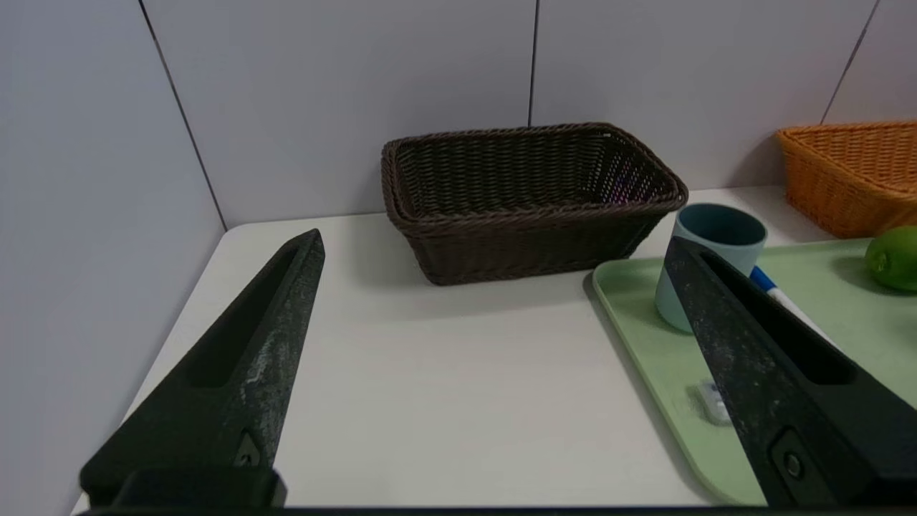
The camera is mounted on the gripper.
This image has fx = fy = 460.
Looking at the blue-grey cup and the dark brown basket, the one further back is the dark brown basket.
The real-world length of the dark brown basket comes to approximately 29.0 centimeters.
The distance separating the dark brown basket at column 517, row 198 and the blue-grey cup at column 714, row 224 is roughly 24.7 centimeters.
